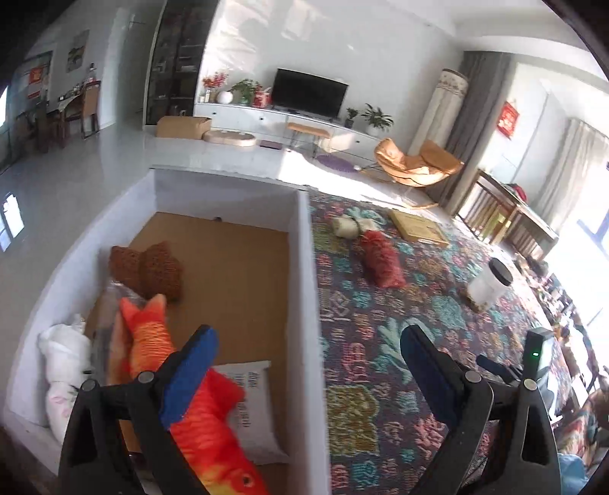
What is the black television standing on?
The television is standing on a long white cabinet against the wall.
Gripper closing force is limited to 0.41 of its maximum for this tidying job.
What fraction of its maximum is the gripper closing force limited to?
The gripper closing force is limited to 0.41 of its maximum.
Where along the depth axis is point (x=440, y=238), counting from the camera? Answer in millimetres. A rough figure will do. Just the number.
602
In this photo, does the spot @ (x=305, y=289) lie less than 500 mm from the point the shot was taken from?
yes
From where this photo was taken, how far away is the spot @ (x=255, y=407)? Answer in millimetres. A rough figure will do. Just the number.
204
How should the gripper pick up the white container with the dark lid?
Grip it gently around the sides of its body and keep it level, in case the lid is loose.
Find the depth of point (x=423, y=174). Answer in millimetres. A rough figure will do. Just the number.
1774
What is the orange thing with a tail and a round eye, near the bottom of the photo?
A fish-shaped plush toy
